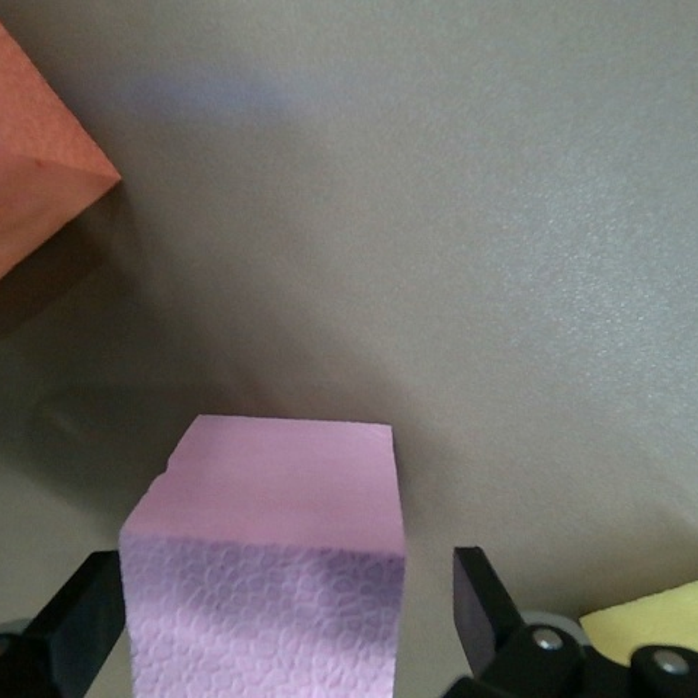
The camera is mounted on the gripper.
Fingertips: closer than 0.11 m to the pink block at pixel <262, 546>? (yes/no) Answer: Yes
